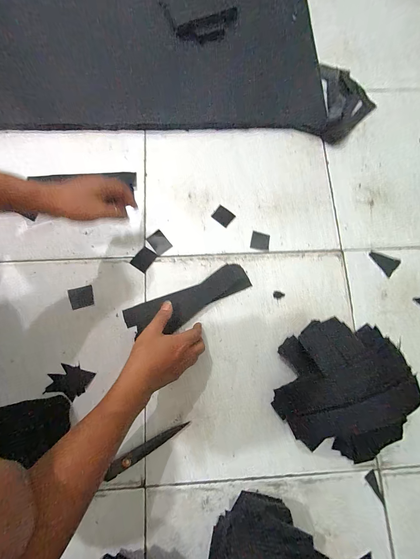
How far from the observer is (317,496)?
1.332ft

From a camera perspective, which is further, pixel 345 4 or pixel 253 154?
pixel 345 4

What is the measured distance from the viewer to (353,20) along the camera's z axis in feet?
2.577

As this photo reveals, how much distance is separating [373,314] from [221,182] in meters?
0.398

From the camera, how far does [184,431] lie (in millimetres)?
420

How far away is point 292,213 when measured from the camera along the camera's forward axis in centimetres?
52.6

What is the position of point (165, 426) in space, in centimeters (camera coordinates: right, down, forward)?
(-7.6, 25.1, 42.1)

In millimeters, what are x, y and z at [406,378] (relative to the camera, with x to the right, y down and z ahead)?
(312, 157, 394)

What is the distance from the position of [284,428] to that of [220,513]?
16.5 centimetres

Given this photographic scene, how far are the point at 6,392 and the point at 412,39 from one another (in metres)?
1.312

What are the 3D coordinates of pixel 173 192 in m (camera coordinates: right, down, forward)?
(-0.075, -0.182, 0.525)

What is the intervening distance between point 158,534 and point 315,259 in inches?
21.71

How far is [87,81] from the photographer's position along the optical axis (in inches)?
49.93

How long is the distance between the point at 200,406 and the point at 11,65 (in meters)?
1.532

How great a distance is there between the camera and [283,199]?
0.532 metres

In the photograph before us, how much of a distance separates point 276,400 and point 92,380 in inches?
12.85

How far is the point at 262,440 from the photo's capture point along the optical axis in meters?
0.422

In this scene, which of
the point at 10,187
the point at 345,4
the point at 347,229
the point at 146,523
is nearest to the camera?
the point at 10,187

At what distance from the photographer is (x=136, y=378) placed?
1.089ft

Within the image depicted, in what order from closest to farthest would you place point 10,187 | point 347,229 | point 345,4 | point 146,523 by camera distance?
point 10,187
point 146,523
point 347,229
point 345,4

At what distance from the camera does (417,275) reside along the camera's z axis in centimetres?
49.9

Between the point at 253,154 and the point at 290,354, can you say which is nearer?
the point at 290,354

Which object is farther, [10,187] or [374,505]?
[374,505]
